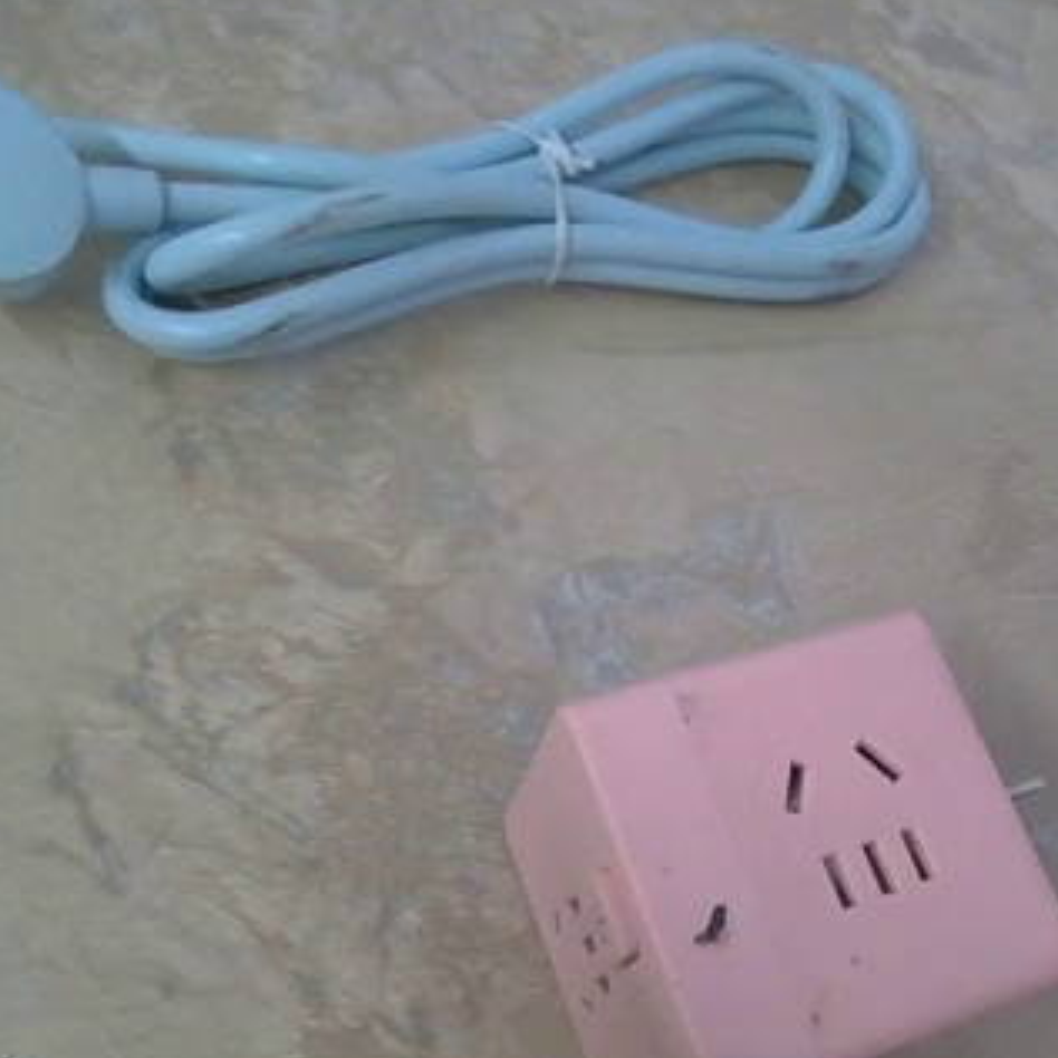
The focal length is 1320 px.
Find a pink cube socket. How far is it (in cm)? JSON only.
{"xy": [778, 858], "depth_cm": 17.8}
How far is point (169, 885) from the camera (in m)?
0.217
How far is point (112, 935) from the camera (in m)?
0.212
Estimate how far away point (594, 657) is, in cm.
25.0
